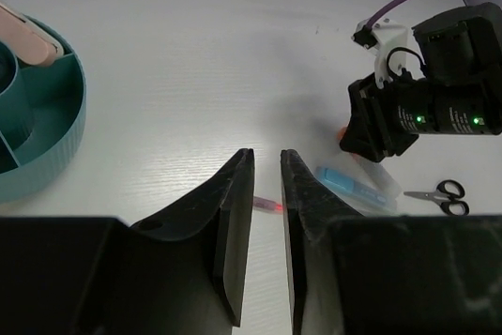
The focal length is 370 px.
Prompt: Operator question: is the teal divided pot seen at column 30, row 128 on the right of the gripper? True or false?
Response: False.

